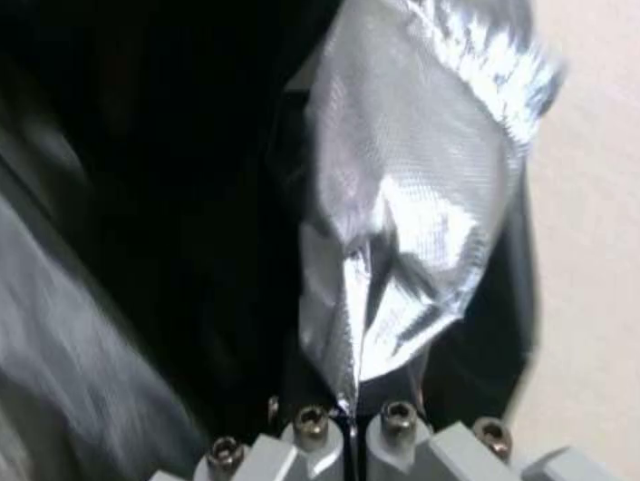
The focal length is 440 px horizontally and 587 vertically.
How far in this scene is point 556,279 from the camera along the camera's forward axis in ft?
0.988

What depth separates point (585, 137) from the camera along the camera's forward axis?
28.6 cm

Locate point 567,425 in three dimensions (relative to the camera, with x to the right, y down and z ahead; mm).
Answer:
(174, 98, 310)

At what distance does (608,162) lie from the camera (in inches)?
11.17

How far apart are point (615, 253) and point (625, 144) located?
5.2 centimetres

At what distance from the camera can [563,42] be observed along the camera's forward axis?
0.283 m

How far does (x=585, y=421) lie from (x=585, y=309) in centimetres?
6.1

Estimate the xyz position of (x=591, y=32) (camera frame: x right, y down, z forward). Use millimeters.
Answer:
(166, -95, 278)

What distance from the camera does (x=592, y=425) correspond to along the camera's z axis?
305mm

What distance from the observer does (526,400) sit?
0.316m

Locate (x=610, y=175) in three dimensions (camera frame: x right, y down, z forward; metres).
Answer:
(0.183, -0.030, 0.284)

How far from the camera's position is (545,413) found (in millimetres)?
313

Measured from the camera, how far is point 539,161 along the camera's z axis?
0.966 ft

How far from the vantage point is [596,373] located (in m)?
0.301
